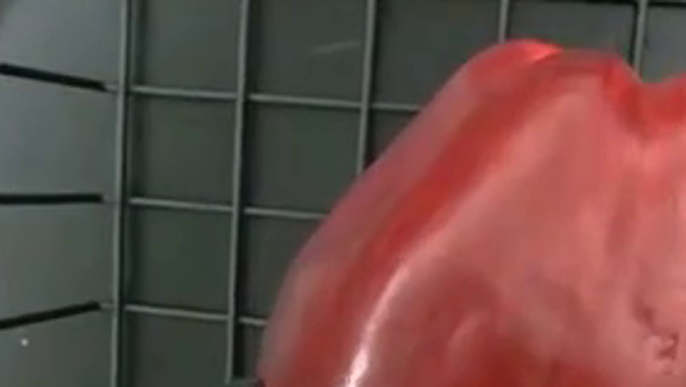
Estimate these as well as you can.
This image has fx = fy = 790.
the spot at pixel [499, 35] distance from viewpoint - 16.9 cm
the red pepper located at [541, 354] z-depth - 8.0 cm
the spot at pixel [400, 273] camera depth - 8.4 cm
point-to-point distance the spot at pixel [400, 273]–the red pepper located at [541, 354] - 1.7 cm
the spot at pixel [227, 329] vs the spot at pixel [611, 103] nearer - The spot at pixel [611, 103]
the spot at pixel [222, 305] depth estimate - 19.1 cm
